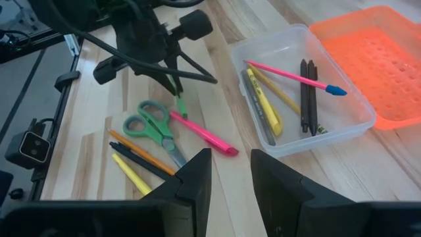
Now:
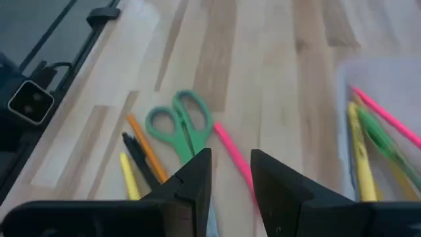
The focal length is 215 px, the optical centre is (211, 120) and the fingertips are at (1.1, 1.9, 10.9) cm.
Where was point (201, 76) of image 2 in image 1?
[153, 91]
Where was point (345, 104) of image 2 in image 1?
[242, 69]
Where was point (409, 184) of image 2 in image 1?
[293, 104]
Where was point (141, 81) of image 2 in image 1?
[111, 109]
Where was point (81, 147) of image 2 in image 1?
[82, 165]
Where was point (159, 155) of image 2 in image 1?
[139, 145]
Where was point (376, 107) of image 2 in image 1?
[264, 66]
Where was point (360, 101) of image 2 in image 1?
[252, 66]
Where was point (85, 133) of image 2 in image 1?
[82, 155]
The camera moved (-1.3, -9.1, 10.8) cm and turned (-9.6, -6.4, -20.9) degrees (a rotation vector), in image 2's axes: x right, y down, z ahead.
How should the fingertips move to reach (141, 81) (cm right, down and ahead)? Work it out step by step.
In image 1: (111, 109)
Lens distortion: small
Without the rotation = (111, 109) rotated by (9.6, 6.4, 20.9) degrees = (152, 43)
Parallax in y = 43 - 81 = -38 px
Pixels from centre = 43 - 120 = -77 px
Depth = (focal length * move down - pixels from centre * move ahead) / parallax = (215 * (-9.1) - (-77) * 10.8) / (-38) = (-1956.5 - (-831.6)) / (-38) = -1124.9 / (-38) = 29.6 cm
Right of the camera = (x - centre x) * depth / focal length = (141 - 211) * 29.6 / 215 = -9.6 cm
Down from the camera = (y - centre y) * depth / focal length = (81 - 120) * 29.6 / 215 = -5.4 cm
From the fingertips = (right, down, depth) - fingertips = (-9.6, -5.4, 29.6) - (1.1, 1.9, 10.9) = (-10.7, -7.3, 18.7) cm
Is that point where the fingertips would close? no
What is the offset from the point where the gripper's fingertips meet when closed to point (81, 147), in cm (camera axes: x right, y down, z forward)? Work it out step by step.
In image 1: (82, 165)
Lens distortion: small
Without the rotation = (82, 165) rotated by (9.6, 6.4, 20.9) degrees = (112, 86)
Parallax in y = 86 - 147 = -61 px
Pixels from centre = 86 - 120 = -34 px
Depth = (focal length * move down - pixels from centre * move ahead) / parallax = (215 * (-9.1) - (-34) * 10.8) / (-61) = (-1956.5 - (-367.2)) / (-61) = -1589.3 / (-61) = 26.1 cm
Right of the camera = (x - centre x) * depth / focal length = (81 - 211) * 26.1 / 215 = -15.8 cm
Down from the camera = (y - centre y) * depth / focal length = (147 - 120) * 26.1 / 215 = 3.3 cm
From the fingertips = (right, down, depth) - fingertips = (-15.8, 3.3, 26.1) - (1.1, 1.9, 10.9) = (-16.9, 1.4, 15.2) cm
Is that point where the fingertips would close? no
